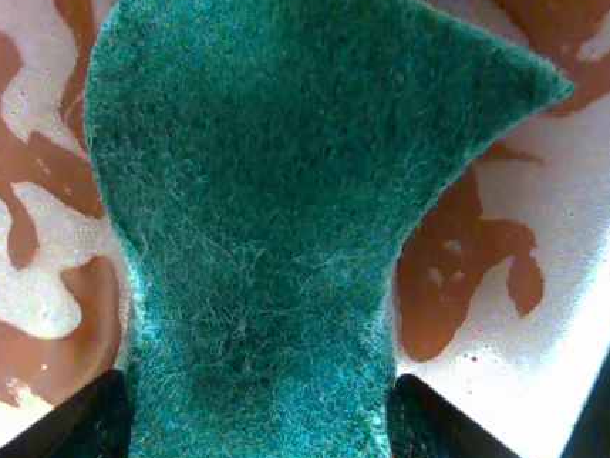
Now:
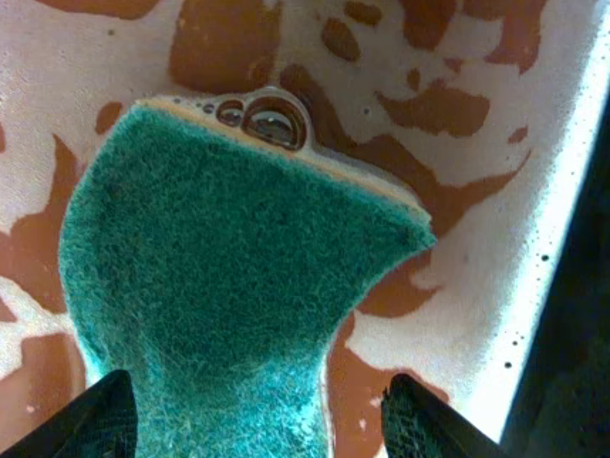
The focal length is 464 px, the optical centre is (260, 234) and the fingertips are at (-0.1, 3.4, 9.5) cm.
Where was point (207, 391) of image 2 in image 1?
[266, 287]
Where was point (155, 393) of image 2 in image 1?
[202, 291]
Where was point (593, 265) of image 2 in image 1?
out of view
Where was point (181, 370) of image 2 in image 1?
[234, 261]
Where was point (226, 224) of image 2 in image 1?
[295, 67]
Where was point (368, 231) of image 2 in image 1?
[479, 80]
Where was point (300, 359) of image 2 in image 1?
[375, 252]
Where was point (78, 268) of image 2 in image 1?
[108, 136]
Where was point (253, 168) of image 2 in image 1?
out of view
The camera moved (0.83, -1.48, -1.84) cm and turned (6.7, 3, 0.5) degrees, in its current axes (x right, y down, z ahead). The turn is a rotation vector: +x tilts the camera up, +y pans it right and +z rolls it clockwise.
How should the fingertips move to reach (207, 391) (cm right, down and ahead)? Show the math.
Match in image 1: (266, 287)
Lens distortion: small
With the camera's turn undone = (266, 287) rotated by (-6.7, -3, -0.5) degrees = (242, 343)
Parallax in y = 343 − 391 = -48 px
Pixels from centre = 343 − 234 = 109 px
Depth = (focal length × move down − pixels from centre × move ahead) / parallax = (464 × (-1.48) − 109 × (-1.84)) / (-48) = (-686.72 − (-200.56)) / (-48) = -486.16 / (-48) = 10.1 cm
Right of the camera = (x − centre x) × depth / focal length = (207 − 260) × 10.1 / 464 = -1.2 cm
Down from the camera = (y − centre y) × depth / focal length = (391 − 234) × 10.1 / 464 = 3.4 cm
From the fingertips = (right, down, depth) − fingertips = (-1.2, 3.4, 10.1) − (-0.1, 3.4, 9.5) = (-1.1, 0.0, 0.6) cm
Is that point where the fingertips would close? yes
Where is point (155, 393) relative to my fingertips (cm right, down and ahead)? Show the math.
Match in image 1: (202, 291)
Lens distortion: small
With the camera's turn undone = (202, 291) rotated by (-6.7, -3, -0.5) degrees = (176, 348)
Parallax in y = 348 − 393 = -45 px
Pixels from centre = 348 − 234 = 114 px
Depth = (focal length × move down − pixels from centre × move ahead) / parallax = (464 × (-1.48) − 114 × (-1.84)) / (-45) = (-686.72 − (-209.76)) / (-45) = -476.96 / (-45) = 10.6 cm
Right of the camera = (x − centre x) × depth / focal length = (155 − 260) × 10.6 / 464 = -2.4 cm
Down from the camera = (y − centre y) × depth / focal length = (393 − 234) × 10.6 / 464 = 3.6 cm
From the fingertips = (right, down, depth) − fingertips = (-2.4, 3.6, 10.6) − (-0.1, 3.4, 9.5) = (-2.3, 0.2, 1.1) cm
Is that point where the fingertips would close? maybe
